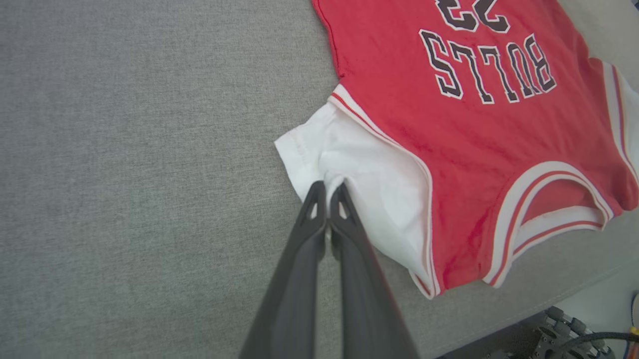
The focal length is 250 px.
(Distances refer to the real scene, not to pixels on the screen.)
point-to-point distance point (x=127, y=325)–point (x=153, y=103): 5.0 inches
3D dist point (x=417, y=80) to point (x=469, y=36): 3.2 inches
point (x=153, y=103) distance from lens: 5.8 inches
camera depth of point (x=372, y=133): 6.6 inches
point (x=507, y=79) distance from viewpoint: 8.5 inches
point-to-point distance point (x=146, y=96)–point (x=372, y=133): 5.8 inches
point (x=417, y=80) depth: 7.6 inches
